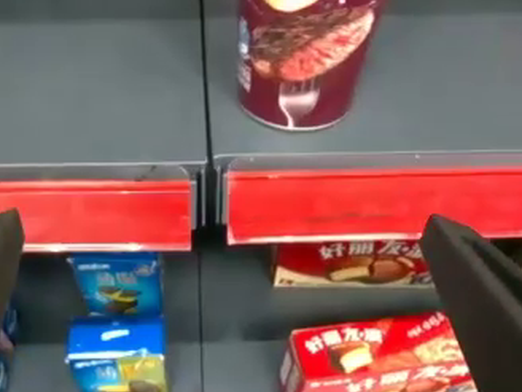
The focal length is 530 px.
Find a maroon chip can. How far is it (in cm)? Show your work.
Position in the image: (303, 31)
Opposite edges: (239, 44), (368, 44)
Span in pixels = 368 - 239 = 129 px
Physical span ≈ 6.2 cm
Distance from the camera = focal length · physical span / span in pixels = 530 · 6.2 / 129 = 25.5 cm
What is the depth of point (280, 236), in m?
0.279
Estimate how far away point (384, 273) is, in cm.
63.7
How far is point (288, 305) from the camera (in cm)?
63.9
